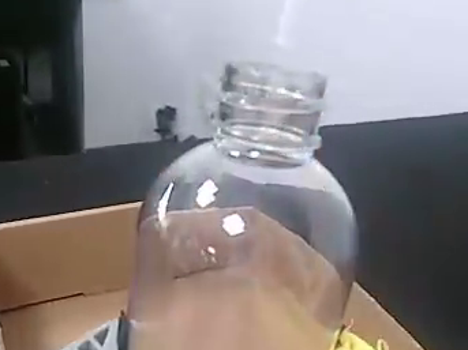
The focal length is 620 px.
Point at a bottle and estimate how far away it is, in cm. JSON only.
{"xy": [239, 293], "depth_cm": 10.2}
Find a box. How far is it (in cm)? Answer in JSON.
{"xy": [55, 271], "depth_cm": 33.8}
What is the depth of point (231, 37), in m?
1.37
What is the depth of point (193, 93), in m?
1.69
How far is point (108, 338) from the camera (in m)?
0.12
